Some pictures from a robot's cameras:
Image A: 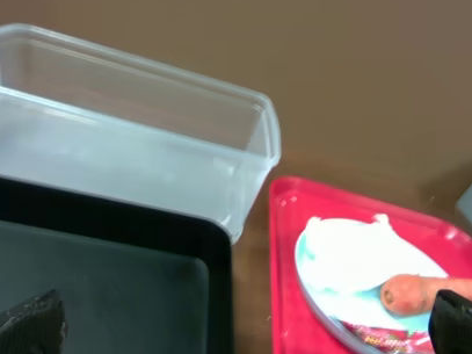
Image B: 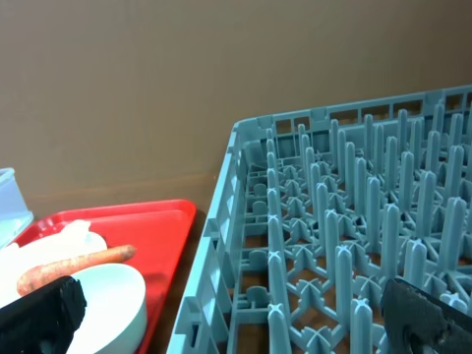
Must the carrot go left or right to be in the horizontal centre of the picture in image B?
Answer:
right
